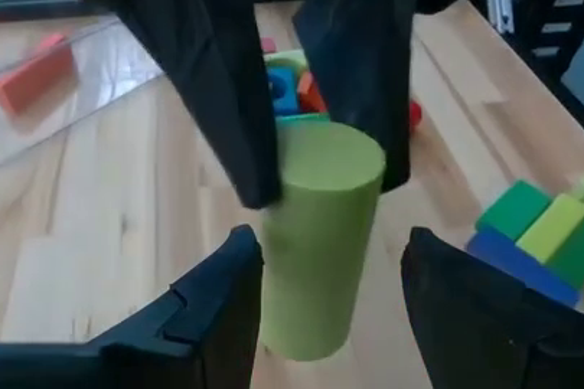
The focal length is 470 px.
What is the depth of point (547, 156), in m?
0.415
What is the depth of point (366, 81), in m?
0.121
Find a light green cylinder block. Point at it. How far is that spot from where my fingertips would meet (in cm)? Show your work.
Where the fingertips would meet: at (330, 253), depth ≈ 11.0 cm
Light green cylinder block: at (319, 239), depth ≈ 10.4 cm
Forward = object depth - fingertip depth = 10.4 - 11.0 = -0.6 cm
Right of the fingertips ≈ -0.3 cm
Down from the fingertips ≈ -0.4 cm
Distance = √(forward² + right² + down²) = √((-0.6)² + (-0.3)² + (-0.4)²) = 0.8 cm
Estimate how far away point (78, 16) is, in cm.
55.4
